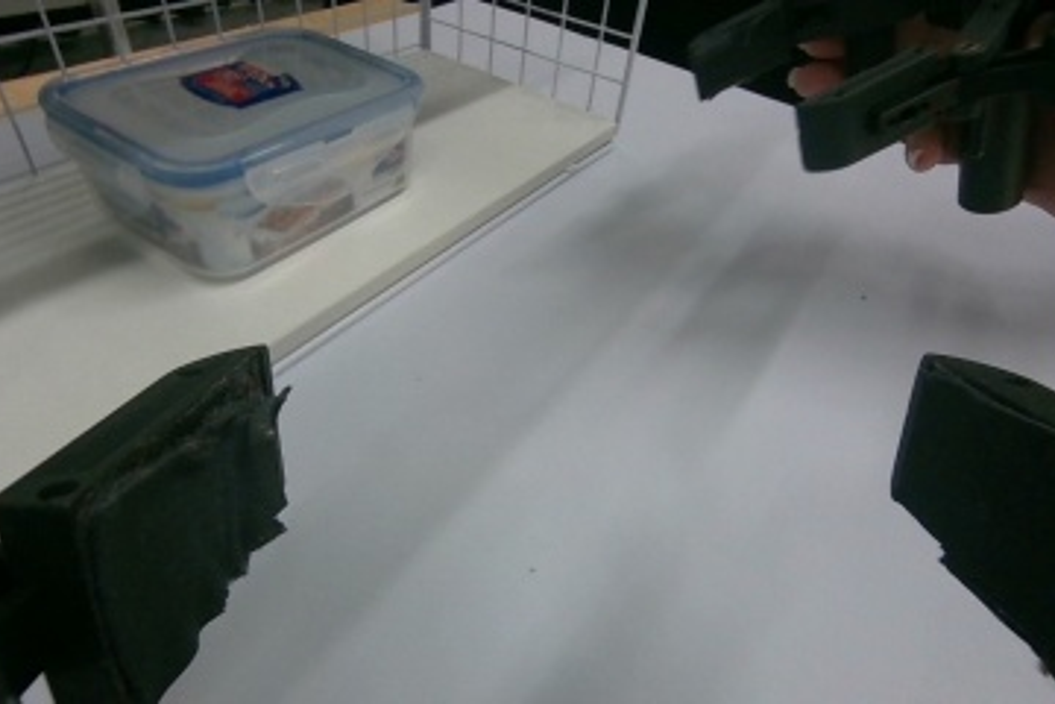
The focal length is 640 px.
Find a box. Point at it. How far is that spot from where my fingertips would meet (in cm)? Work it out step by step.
Where the fingertips would meet: pixel (581, 394), depth ≈ 11.4 cm
Box: pixel (235, 139), depth ≈ 21.8 cm
Ahead = object depth − fingertip depth = 21.8 − 11.4 = 10.4 cm
Right of the fingertips ≈ -11.0 cm
Down from the fingertips ≈ -8.1 cm
Total distance = √(ahead² + right² + down²) = √(10.4² + (-11.0)² + (-8.1)²) = 17.2 cm
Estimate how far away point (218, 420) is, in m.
0.073
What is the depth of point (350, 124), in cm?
24.1
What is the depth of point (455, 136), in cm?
35.0
